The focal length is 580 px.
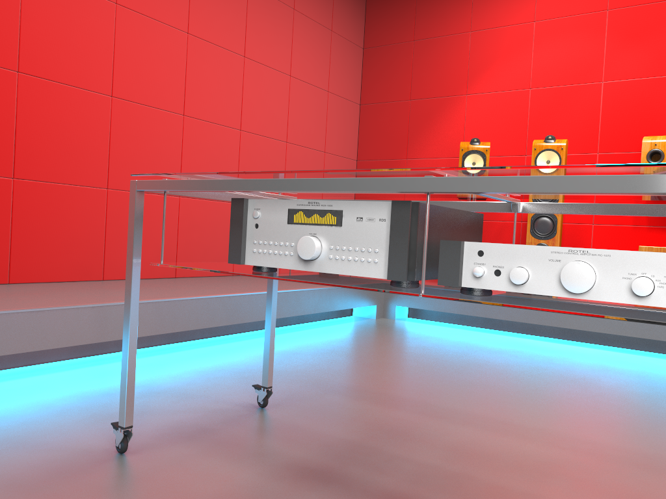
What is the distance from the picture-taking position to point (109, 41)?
122 inches

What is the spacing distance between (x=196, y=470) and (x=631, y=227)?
355 cm

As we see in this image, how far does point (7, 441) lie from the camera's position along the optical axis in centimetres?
146

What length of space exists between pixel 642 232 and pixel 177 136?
10.2ft

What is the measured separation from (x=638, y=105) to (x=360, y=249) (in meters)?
3.62

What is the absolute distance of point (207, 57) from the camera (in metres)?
3.66

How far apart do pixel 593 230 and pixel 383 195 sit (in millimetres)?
3035

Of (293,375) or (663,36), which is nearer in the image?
(293,375)

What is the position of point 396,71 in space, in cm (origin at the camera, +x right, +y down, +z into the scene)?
(55, -153, 496)

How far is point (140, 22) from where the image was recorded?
3242 millimetres

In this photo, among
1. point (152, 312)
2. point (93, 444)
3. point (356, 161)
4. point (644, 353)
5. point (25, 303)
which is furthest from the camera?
point (356, 161)

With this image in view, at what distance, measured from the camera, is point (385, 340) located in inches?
126

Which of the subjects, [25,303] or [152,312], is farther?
[152,312]

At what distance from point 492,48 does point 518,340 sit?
7.72 ft

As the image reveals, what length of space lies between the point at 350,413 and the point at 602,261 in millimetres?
1186

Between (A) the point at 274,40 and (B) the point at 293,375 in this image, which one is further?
(A) the point at 274,40

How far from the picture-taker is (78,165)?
299cm

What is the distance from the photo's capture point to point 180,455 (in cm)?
144

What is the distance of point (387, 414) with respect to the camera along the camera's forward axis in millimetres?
1871

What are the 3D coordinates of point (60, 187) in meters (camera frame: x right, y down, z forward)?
(-1.38, -0.31, 2.91)

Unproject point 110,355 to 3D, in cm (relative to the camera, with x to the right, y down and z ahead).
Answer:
(-95, 46, 247)

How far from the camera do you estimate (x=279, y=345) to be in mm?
2909

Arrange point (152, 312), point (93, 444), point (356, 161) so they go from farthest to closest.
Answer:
point (356, 161), point (152, 312), point (93, 444)
